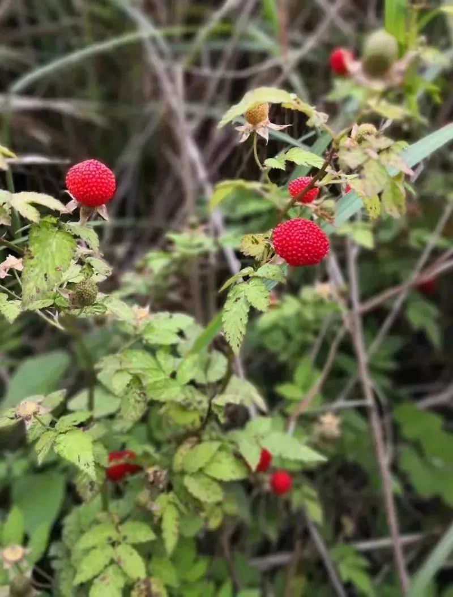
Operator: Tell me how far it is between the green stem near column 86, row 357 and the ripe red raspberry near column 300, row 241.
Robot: 11.7 cm
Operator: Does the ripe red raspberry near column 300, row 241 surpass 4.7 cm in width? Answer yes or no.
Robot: No
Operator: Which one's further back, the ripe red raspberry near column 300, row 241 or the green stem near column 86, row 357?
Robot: The green stem
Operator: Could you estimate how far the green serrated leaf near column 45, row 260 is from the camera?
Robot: 29.9 cm
